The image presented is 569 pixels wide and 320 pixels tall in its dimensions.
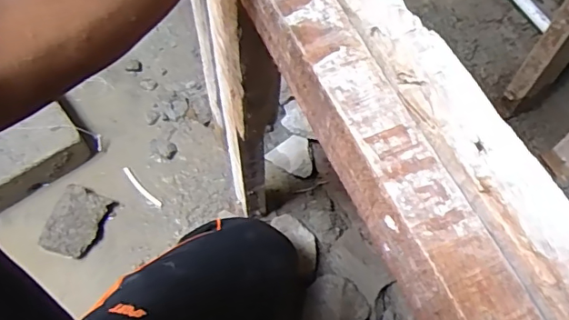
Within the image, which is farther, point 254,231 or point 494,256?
point 254,231

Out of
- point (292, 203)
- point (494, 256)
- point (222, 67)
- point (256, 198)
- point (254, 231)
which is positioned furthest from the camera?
point (292, 203)

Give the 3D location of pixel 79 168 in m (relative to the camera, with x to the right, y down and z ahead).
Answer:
(-0.398, 0.017, 0.995)

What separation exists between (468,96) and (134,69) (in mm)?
946

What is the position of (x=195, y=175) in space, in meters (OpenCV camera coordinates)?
(-0.171, 0.031, 0.988)

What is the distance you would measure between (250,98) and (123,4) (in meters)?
0.279

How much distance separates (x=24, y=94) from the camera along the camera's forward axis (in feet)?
0.830

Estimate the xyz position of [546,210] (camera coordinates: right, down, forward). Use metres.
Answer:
(0.125, 0.024, 0.245)

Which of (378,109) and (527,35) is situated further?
(527,35)

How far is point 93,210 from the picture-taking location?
92.8cm

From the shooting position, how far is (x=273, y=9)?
32.5cm

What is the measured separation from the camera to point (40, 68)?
247mm

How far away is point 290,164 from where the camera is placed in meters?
0.957

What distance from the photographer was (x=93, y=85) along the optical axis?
3.572 ft

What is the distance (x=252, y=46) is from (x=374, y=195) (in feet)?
0.753

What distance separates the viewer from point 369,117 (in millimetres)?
280

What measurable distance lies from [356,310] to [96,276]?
0.458 metres

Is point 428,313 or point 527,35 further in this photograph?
point 527,35

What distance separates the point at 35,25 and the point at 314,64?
146 mm

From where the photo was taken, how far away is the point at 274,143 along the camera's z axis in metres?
1.013

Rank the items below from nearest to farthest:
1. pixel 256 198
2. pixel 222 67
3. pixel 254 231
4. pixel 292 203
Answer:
pixel 222 67 < pixel 254 231 < pixel 256 198 < pixel 292 203

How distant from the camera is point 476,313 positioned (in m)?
0.230

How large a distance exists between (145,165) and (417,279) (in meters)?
0.807
